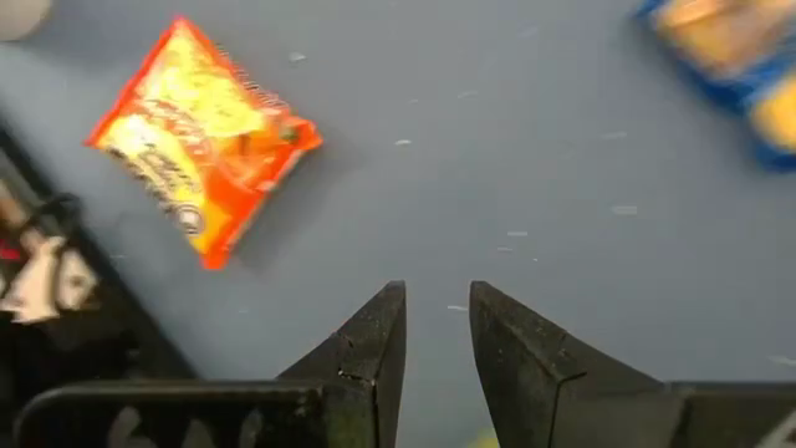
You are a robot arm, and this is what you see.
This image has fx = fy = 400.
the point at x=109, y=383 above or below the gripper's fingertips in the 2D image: Below.
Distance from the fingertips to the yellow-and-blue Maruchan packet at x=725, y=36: 0.21 m.
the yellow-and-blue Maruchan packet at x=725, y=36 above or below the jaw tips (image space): Above.
